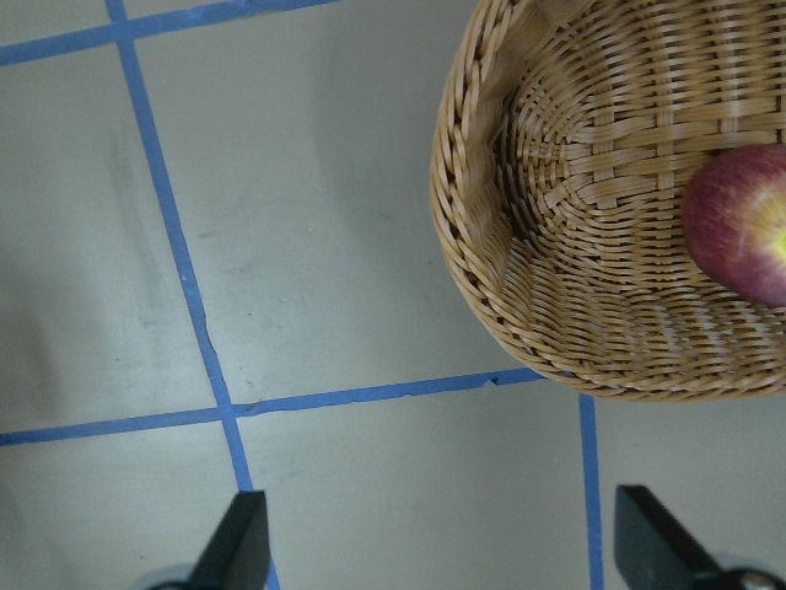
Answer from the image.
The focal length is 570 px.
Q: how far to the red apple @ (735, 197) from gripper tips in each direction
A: 5.9 inches to the right, 3.6 inches up and 4.8 inches forward
